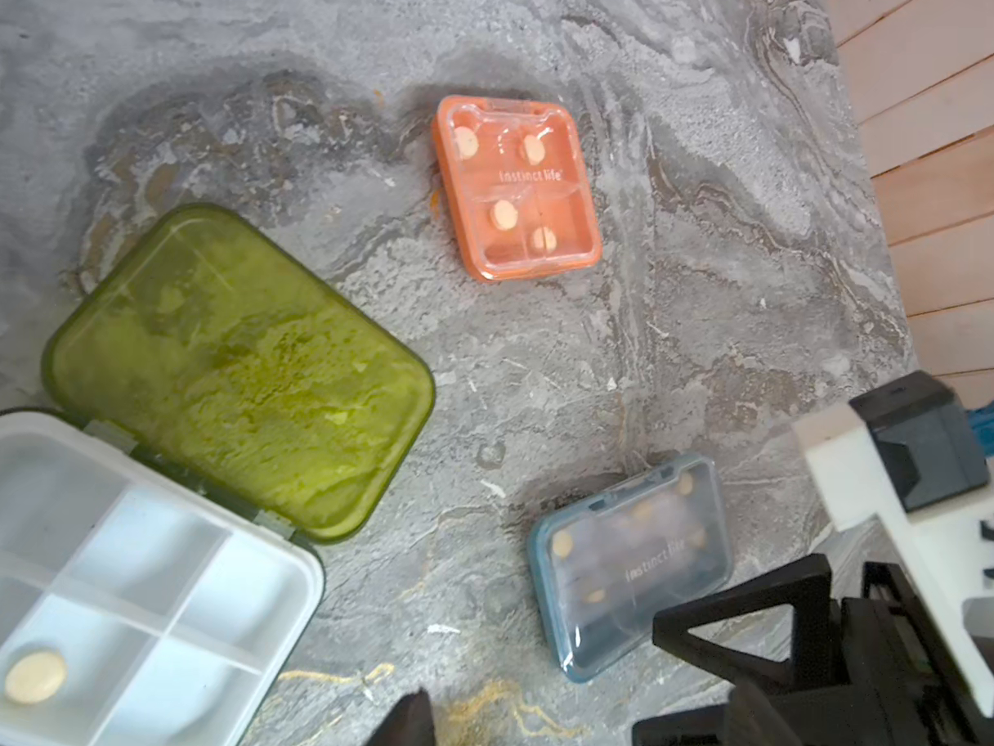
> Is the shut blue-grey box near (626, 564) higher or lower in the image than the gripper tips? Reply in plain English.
The shut blue-grey box near (626, 564) is higher in the image.
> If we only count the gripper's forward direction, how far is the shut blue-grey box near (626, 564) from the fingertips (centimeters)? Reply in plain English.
Looking down the gripper's axis, the fingertips are behind the shut blue-grey box near (626, 564) by 13.3 cm.
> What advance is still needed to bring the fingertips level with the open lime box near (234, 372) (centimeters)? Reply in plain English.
The gripper's remaining advance to be level with the open lime box near (234, 372) is 10.0 cm.
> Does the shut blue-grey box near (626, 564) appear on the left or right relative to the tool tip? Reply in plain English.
To line up with the shut blue-grey box near (626, 564), the gripper must shift right.
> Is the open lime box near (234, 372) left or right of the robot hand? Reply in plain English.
To center on the open lime box near (234, 372), the arm must translate left.
